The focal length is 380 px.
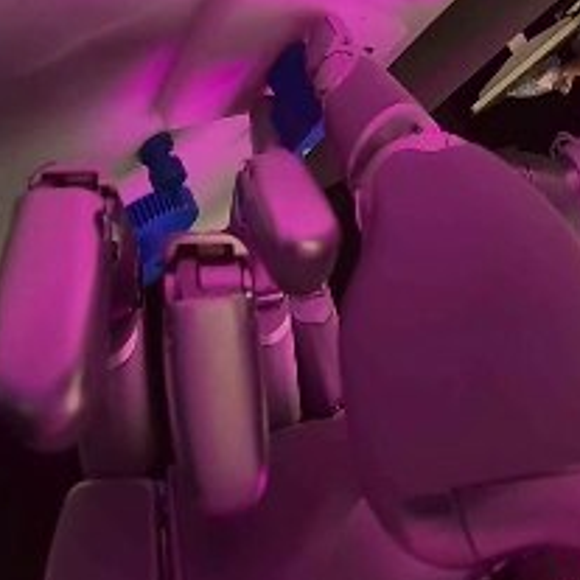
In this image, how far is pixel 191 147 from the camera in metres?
0.157

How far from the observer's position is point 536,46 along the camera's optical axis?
3.411 feet

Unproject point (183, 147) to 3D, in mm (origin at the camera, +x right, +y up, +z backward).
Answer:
(-46, 46, -153)

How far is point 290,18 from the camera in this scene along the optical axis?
0.344 feet

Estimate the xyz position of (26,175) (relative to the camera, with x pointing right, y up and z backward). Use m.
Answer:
(-0.083, 0.024, -0.102)

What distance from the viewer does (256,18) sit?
96mm

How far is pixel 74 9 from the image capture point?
65mm

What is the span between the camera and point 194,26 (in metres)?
0.093

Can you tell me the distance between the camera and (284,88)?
4.78 inches

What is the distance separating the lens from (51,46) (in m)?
0.069

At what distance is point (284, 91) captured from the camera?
0.399ft

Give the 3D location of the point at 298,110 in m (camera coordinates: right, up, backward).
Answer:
(0.002, 0.047, -0.119)
